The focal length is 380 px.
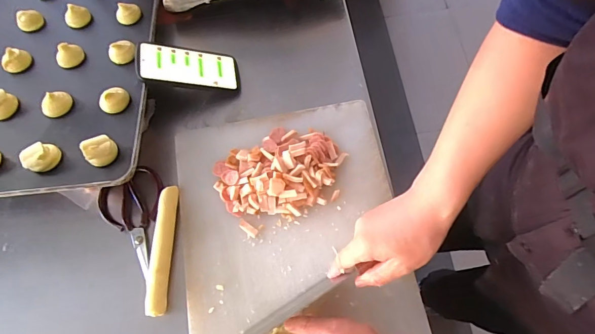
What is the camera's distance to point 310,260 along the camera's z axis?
563 mm

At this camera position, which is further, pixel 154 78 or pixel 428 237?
pixel 154 78

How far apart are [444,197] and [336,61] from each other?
40.9 cm

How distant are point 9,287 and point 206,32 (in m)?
0.56

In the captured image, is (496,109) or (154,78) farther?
(154,78)

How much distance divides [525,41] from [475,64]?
0.171 feet

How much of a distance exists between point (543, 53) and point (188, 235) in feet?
1.66

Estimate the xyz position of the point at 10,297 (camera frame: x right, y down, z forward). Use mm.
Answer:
(-432, 197, 571)

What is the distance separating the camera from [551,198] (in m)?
0.34

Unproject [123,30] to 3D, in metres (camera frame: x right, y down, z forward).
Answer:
(-0.332, -0.261, 0.724)

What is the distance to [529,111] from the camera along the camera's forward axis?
0.38 metres

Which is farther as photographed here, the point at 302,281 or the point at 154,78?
the point at 154,78

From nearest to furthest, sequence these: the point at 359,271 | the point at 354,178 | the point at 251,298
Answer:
the point at 359,271, the point at 251,298, the point at 354,178

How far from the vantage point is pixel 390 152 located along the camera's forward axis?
1537 mm

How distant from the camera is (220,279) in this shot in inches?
21.84

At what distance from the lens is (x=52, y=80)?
675mm

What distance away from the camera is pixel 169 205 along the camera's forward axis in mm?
589

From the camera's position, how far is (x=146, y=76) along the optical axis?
0.61 meters

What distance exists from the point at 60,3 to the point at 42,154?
0.38 metres

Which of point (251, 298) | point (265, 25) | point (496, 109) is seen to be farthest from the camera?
point (265, 25)

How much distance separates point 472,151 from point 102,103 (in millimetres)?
560

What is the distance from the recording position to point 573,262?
0.32m

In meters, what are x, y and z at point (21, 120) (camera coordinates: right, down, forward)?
(-0.464, -0.078, 0.636)
